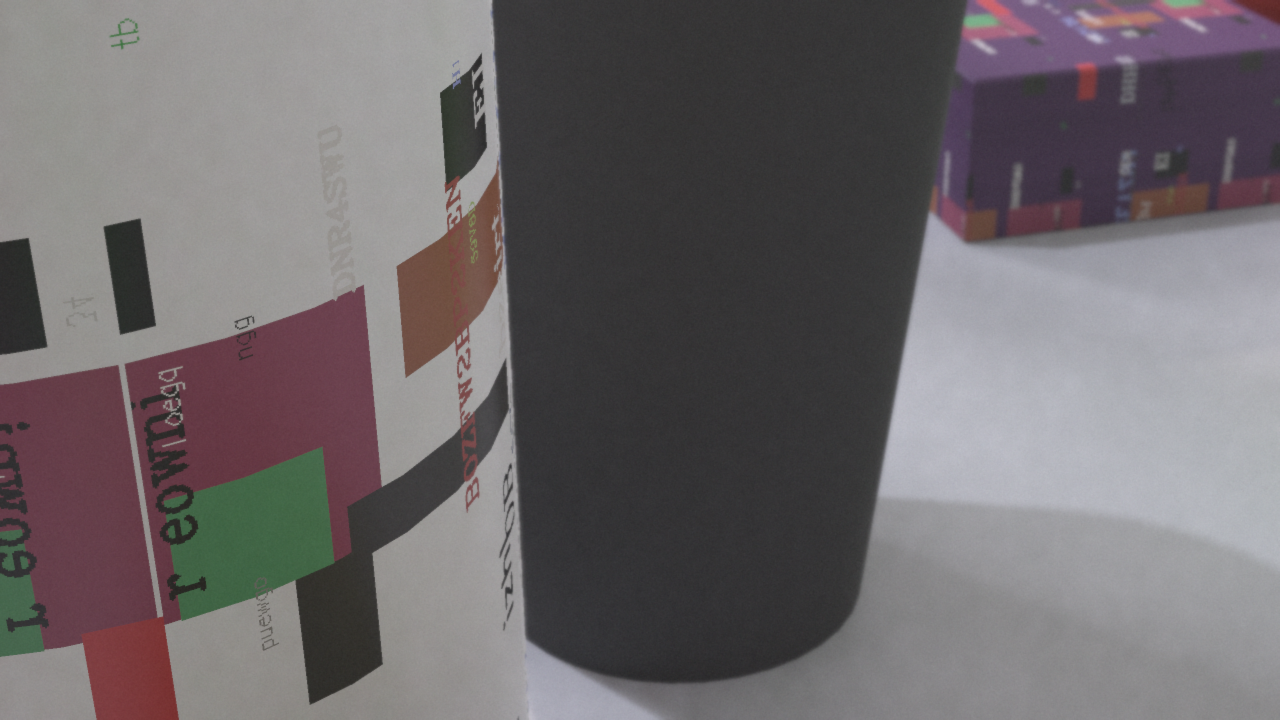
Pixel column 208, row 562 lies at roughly 149 mm from the camera.
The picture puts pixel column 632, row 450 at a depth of 262 mm.
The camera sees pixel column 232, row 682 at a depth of 154 mm.
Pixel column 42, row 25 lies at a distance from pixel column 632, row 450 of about 145 mm.
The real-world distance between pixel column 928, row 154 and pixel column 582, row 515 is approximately 69 mm.
